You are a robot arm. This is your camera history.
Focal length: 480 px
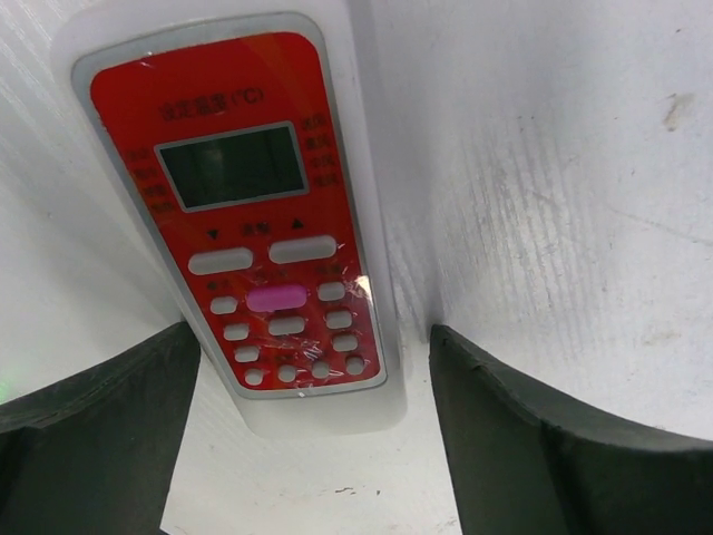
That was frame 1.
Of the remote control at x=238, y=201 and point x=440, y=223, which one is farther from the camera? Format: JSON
{"estimate": "point x=440, y=223"}
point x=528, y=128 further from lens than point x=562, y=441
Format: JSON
{"estimate": true}
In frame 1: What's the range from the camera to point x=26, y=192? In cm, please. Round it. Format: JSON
{"estimate_cm": 11}
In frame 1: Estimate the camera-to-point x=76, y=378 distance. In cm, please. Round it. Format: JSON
{"estimate_cm": 9}
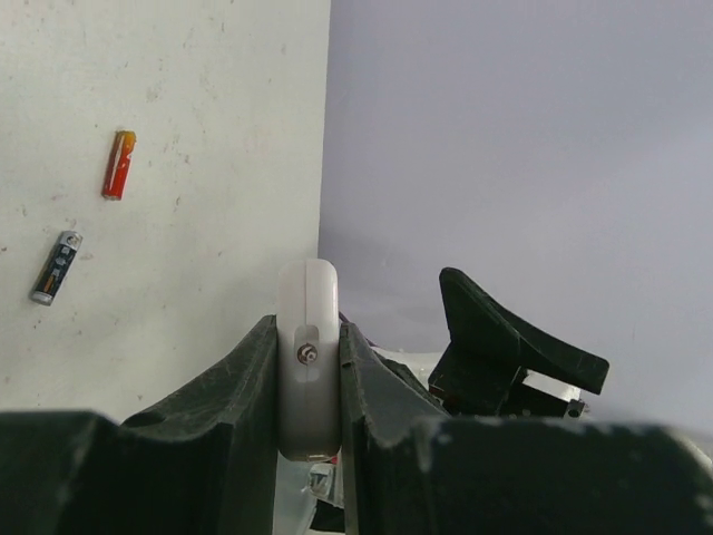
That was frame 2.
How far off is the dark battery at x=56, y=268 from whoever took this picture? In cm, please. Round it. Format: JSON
{"estimate_cm": 25}
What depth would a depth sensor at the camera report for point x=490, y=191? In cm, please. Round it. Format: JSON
{"estimate_cm": 78}
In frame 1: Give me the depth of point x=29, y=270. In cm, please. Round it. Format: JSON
{"estimate_cm": 13}
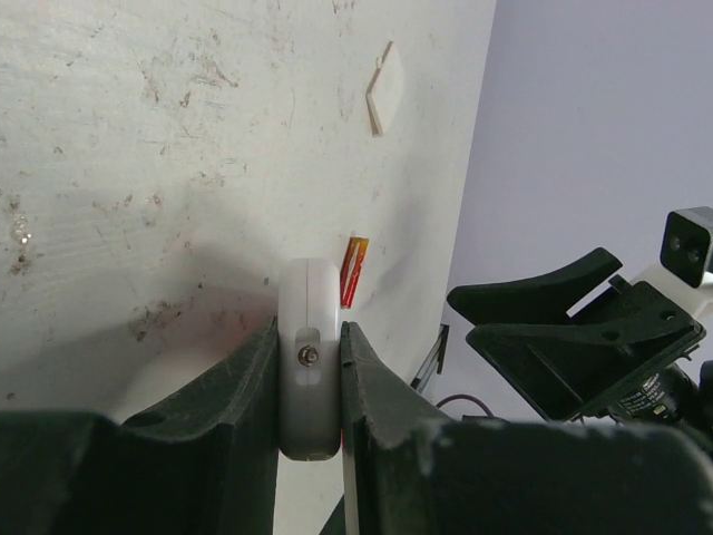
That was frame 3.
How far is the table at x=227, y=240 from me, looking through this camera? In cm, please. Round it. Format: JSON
{"estimate_cm": 17}
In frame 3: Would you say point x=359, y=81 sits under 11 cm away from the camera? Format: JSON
{"estimate": false}
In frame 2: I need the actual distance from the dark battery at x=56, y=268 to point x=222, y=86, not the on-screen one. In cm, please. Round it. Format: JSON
{"estimate_cm": 23}
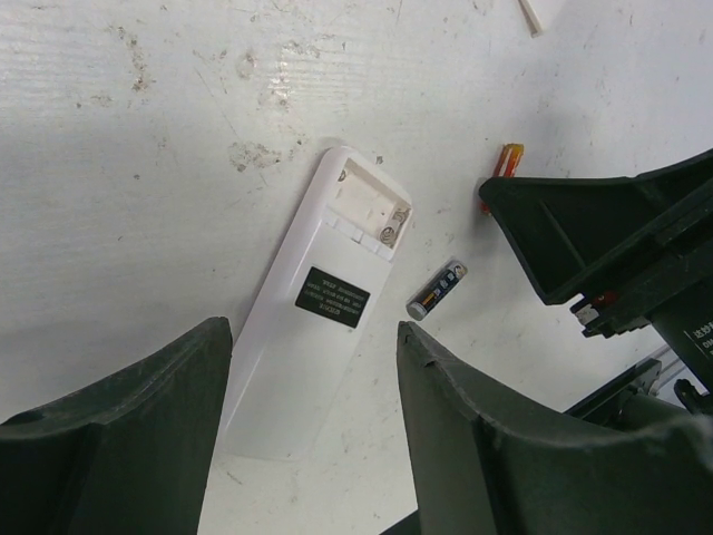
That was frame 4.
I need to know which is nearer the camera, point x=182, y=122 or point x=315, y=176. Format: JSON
{"estimate": "point x=182, y=122"}
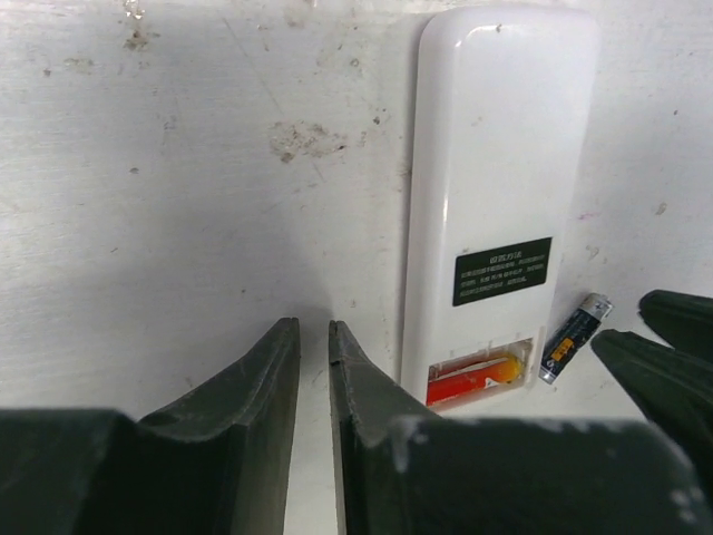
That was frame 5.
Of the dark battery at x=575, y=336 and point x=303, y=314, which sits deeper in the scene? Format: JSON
{"estimate": "dark battery at x=575, y=336"}
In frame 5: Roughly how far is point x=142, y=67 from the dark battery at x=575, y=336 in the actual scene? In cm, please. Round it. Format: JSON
{"estimate_cm": 18}
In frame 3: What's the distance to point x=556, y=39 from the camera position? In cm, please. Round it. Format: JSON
{"estimate_cm": 71}
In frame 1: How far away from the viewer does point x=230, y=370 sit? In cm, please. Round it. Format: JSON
{"estimate_cm": 13}
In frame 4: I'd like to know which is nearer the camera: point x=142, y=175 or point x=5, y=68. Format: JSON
{"estimate": "point x=5, y=68"}
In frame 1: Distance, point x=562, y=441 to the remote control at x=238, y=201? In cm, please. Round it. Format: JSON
{"estimate_cm": 7}
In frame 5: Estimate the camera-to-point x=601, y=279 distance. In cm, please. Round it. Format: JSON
{"estimate_cm": 21}
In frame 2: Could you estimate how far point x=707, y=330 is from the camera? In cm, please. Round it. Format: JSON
{"estimate_cm": 81}
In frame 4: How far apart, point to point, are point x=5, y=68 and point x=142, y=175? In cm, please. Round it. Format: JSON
{"estimate_cm": 5}
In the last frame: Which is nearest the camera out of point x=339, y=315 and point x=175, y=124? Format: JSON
{"estimate": "point x=175, y=124"}
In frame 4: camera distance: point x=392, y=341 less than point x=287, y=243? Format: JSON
{"estimate": false}
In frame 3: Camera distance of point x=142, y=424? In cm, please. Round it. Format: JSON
{"estimate_cm": 7}
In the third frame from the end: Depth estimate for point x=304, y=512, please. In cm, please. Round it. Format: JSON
{"estimate_cm": 31}
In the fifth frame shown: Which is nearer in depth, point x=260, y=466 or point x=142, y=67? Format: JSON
{"estimate": "point x=260, y=466"}
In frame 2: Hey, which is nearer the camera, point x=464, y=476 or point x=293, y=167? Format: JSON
{"estimate": "point x=464, y=476"}
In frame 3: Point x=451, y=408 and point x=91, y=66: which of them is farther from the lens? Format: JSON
{"estimate": "point x=451, y=408"}
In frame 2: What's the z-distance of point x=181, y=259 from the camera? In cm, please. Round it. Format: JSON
{"estimate_cm": 38}
